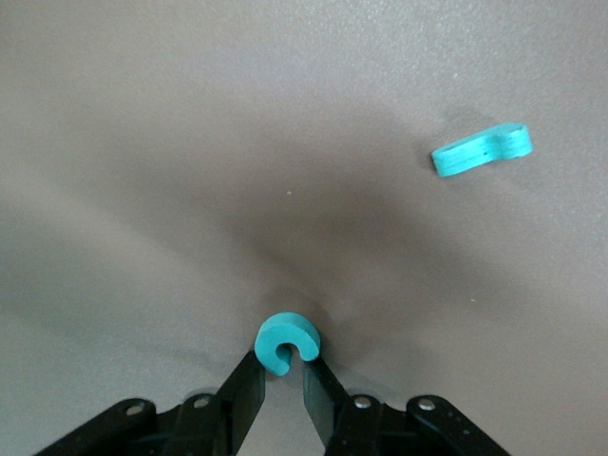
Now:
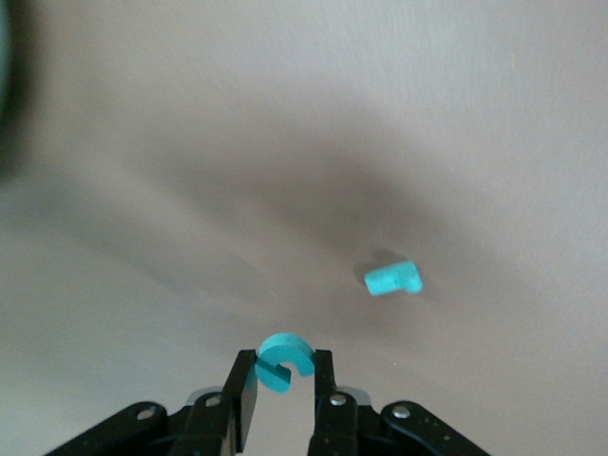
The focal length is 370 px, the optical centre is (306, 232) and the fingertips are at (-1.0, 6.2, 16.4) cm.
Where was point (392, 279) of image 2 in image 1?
[479, 148]
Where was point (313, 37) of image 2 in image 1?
out of view
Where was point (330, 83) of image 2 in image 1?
out of view
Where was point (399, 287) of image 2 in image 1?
[491, 157]
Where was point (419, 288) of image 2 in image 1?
[528, 151]
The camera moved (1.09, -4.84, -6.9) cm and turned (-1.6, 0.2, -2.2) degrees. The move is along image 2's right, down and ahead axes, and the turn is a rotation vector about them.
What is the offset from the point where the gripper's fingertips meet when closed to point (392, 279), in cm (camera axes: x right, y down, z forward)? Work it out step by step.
Match in image 1: (479, 148)
Lens distortion: small
With the camera's turn undone = (479, 148) rotated by (1.6, -0.2, 2.2) degrees = (482, 144)
Parallax in y = 144 - 279 = -135 px
Pixels from centre = 144 - 232 = -88 px
Depth = (focal length * move down - pixels from centre * move ahead) / parallax = (370 * (-4.84) - (-88) * (-6.9)) / (-135) = (-1790.8 - 607.2) / (-135) = -2398 / (-135) = 17.8 cm
Right of the camera = (x - centre x) * depth / focal length = (392 - 306) * 17.8 / 370 = 4.1 cm
Down from the camera = (y - centre y) * depth / focal length = (279 - 232) * 17.8 / 370 = 2.3 cm
From the fingertips = (right, down, depth) - fingertips = (4.1, 2.3, 17.8) - (-1.0, 6.2, 16.4) = (5.1, -3.9, 1.4) cm
Between the fingers? no
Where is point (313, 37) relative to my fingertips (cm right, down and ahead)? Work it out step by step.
Match in image 1: out of view, so can't triangulate
Estimated depth ≈ 15.1 cm
Right of the camera = (x - centre x) * depth / focal length = (313 - 306) * 15.1 / 370 = 0.3 cm
Down from the camera = (y - centre y) * depth / focal length = (37 - 232) * 15.1 / 370 = -8.0 cm
From the fingertips = (right, down, depth) - fingertips = (0.3, -8.0, 15.1) - (-1.0, 6.2, 16.4) = (1.3, -14.2, -1.3) cm
Between the fingers? no
